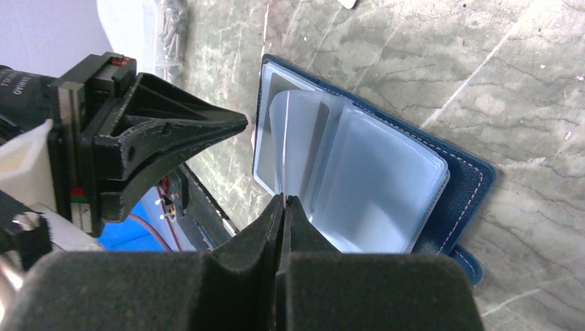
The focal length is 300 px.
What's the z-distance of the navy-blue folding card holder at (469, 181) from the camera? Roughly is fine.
0.12 m
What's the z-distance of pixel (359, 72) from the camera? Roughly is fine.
0.15 m
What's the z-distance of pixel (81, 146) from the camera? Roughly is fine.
0.13 m
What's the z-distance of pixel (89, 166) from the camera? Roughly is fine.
0.13 m
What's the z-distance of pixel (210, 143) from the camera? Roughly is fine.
0.21 m
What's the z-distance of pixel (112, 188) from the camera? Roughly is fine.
0.14 m
